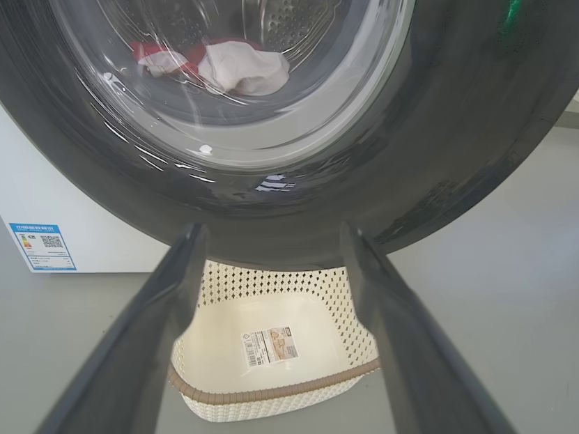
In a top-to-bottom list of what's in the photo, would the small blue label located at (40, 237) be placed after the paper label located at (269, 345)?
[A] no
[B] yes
[A]
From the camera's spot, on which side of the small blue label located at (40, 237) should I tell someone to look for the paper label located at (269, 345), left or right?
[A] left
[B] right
[B]
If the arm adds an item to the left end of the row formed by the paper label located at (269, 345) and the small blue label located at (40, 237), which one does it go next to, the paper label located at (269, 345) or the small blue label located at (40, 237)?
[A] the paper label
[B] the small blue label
[B]
